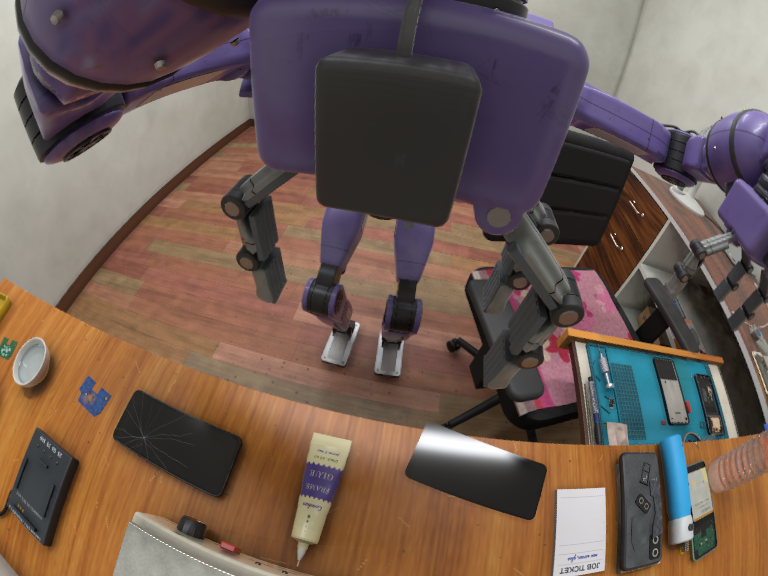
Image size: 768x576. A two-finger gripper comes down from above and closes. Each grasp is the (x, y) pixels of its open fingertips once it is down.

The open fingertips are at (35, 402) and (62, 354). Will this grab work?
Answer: No

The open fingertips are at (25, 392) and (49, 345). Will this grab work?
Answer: Yes

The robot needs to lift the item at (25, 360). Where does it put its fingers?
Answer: [[25, 391], [51, 346]]

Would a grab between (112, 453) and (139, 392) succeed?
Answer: No

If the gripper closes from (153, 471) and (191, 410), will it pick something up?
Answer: Yes

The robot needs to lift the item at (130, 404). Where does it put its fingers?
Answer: [[159, 475], [189, 409]]

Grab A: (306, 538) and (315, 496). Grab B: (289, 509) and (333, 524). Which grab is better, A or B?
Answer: B

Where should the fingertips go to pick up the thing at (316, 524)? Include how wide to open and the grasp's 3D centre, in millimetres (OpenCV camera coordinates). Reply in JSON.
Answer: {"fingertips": [[289, 488], [342, 504]], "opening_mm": 56, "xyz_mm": [-68, 210, 282]}

